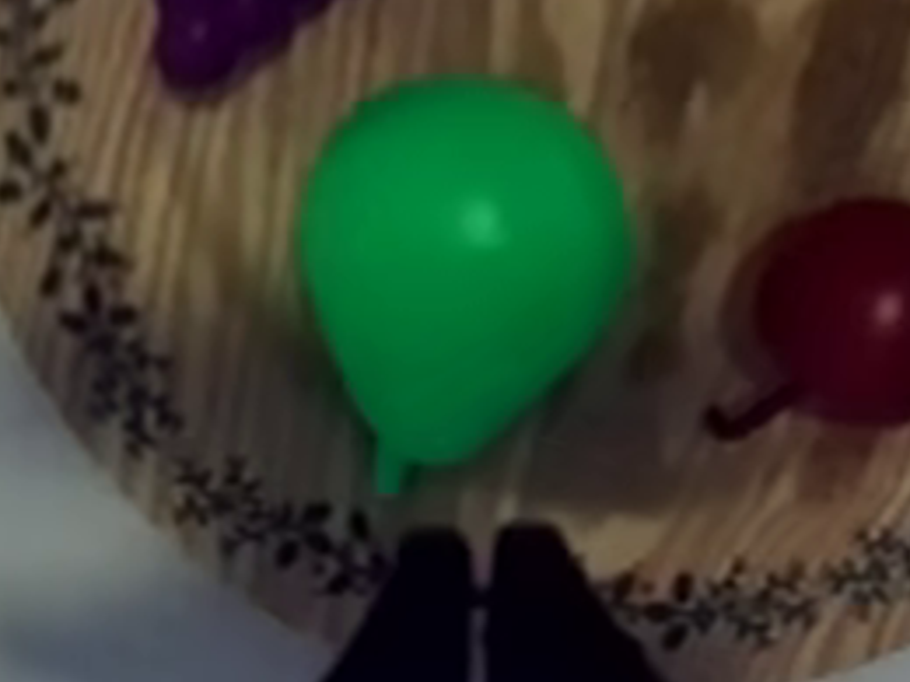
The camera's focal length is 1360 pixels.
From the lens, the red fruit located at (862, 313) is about 27.6 cm away.
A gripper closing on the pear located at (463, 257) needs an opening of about 6.8 cm.
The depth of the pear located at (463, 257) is 26.3 cm.
